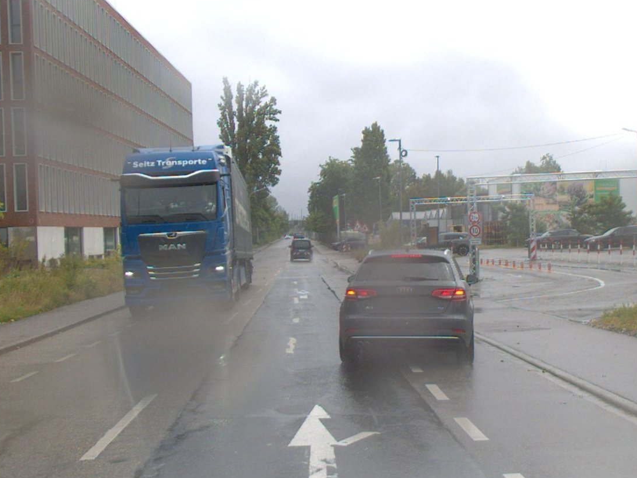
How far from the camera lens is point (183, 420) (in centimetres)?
831

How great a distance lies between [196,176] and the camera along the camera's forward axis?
2279cm

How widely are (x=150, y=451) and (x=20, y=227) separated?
2252 inches

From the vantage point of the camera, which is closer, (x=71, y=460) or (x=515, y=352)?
(x=71, y=460)

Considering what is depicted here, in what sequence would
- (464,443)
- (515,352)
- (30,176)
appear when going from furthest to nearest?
1. (30,176)
2. (515,352)
3. (464,443)

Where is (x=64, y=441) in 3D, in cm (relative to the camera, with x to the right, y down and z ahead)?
(-208, 159, 784)

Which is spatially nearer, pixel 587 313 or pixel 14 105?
pixel 587 313

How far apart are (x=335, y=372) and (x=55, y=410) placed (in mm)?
3415

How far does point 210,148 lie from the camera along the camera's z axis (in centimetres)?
2455

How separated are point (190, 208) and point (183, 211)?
0.55 ft

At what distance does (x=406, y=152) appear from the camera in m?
46.9

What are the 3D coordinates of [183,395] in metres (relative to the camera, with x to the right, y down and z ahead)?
(-1.38, 1.53, 9.71)

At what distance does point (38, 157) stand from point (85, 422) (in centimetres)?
5616

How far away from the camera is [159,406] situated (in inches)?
358

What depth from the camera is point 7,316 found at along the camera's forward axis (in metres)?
22.9

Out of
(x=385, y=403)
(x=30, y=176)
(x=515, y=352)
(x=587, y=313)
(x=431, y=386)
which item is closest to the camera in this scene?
(x=431, y=386)

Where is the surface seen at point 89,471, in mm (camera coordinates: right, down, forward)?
(-1587, 1539, 6628)

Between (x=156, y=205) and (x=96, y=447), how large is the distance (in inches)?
663

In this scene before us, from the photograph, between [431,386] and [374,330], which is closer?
[431,386]

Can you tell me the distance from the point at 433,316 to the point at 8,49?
55984 mm

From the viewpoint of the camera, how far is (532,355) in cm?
1226

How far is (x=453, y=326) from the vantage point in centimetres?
1114

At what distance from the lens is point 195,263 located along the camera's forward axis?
22.5 metres
